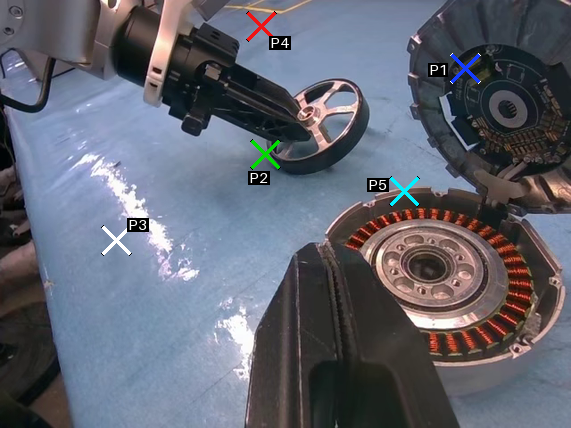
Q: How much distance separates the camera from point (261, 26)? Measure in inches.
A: Approximately 24.1 inches.
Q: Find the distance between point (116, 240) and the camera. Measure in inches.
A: That's 10.5 inches.
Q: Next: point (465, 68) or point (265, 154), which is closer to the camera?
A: I'd say point (465, 68).
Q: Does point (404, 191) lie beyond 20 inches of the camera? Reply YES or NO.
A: NO.
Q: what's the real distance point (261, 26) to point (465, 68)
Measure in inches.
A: That's roughly 21.9 inches.
